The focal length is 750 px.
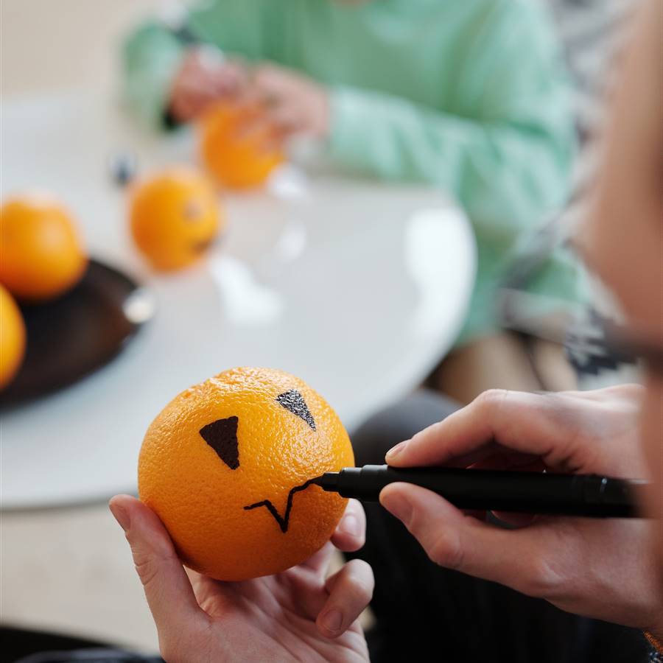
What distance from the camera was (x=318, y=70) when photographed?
1.16m

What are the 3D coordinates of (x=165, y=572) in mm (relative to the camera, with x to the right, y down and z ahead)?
(-68, 99, 311)

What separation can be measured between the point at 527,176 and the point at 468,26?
0.24 metres

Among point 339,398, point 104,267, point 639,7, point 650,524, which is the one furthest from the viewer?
point 104,267

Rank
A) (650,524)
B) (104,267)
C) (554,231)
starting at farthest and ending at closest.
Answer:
(554,231)
(104,267)
(650,524)

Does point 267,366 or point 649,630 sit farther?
point 267,366

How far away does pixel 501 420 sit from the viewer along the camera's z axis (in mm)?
317

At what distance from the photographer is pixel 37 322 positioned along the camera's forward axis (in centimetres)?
60

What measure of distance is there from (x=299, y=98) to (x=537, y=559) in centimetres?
72

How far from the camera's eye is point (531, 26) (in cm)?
102

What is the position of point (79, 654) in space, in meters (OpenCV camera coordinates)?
(-0.19, 0.24, 0.56)

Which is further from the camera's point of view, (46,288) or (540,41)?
(540,41)

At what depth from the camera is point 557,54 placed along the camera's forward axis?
1.54 metres

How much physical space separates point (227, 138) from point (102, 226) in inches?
6.8

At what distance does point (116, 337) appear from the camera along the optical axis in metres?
0.58

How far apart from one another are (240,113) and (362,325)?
362 mm

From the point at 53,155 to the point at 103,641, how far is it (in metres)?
0.55

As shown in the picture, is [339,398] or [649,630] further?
[339,398]

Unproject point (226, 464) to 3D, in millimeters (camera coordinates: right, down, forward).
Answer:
(-41, 52, 297)

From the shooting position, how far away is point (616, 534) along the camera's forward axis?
30 centimetres

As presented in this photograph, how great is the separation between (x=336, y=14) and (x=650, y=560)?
99 centimetres

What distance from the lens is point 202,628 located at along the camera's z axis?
12.7 inches

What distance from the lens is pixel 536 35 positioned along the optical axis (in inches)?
40.4
